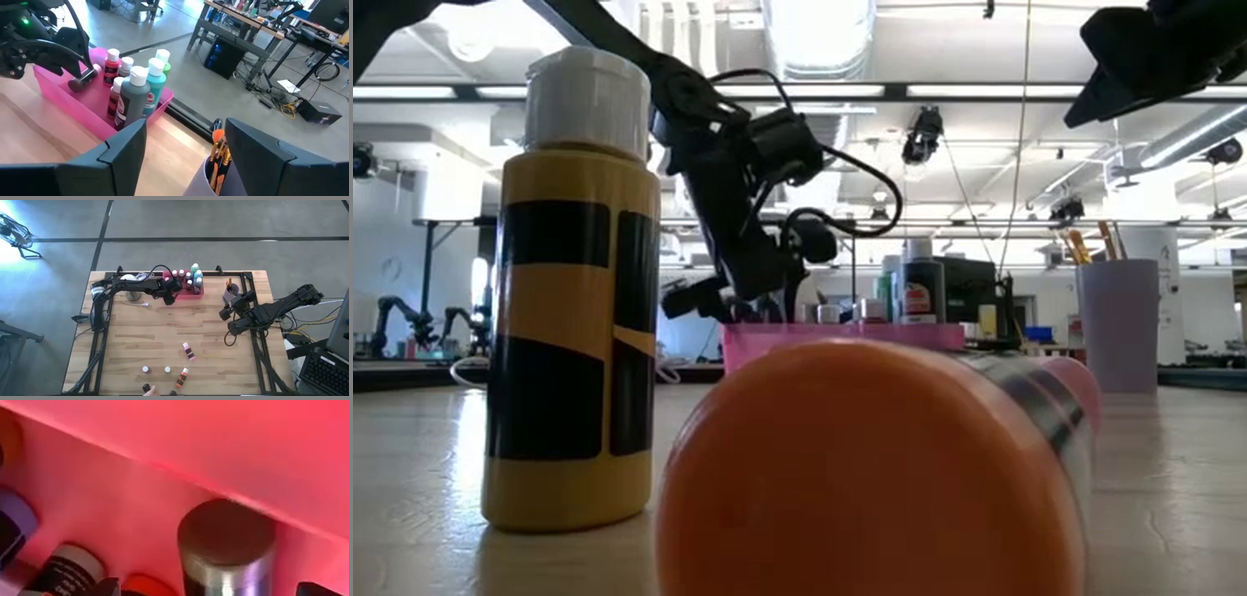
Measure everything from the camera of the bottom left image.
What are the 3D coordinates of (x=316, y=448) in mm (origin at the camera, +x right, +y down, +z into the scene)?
(27, -9, 76)

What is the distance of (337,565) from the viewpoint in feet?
0.479

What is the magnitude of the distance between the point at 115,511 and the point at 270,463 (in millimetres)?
121

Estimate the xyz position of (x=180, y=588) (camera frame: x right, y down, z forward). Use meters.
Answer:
(0.003, 0.045, 0.198)

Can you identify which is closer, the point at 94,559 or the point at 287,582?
the point at 287,582

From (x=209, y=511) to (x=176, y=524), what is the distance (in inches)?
0.99

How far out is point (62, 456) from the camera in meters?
0.172

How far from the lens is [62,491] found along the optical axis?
0.187m

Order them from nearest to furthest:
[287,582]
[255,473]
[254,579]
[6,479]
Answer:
[255,473] < [254,579] < [287,582] < [6,479]

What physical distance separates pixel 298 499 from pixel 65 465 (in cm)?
13.1

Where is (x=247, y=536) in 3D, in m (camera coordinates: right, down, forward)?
(0.026, 0.014, 0.140)

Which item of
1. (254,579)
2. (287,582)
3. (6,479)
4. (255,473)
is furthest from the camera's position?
(6,479)

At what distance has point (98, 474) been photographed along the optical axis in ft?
0.558

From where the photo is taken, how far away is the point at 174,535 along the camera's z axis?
17.5 centimetres

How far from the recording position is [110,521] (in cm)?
18.8

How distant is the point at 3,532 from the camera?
190 millimetres

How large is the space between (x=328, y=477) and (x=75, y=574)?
15.7 cm

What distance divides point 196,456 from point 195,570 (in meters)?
0.082

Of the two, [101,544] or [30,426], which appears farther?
[101,544]

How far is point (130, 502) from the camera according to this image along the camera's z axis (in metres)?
0.174

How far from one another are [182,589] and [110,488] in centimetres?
6.5

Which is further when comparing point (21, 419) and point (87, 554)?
point (87, 554)

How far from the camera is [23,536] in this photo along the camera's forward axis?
0.202 meters
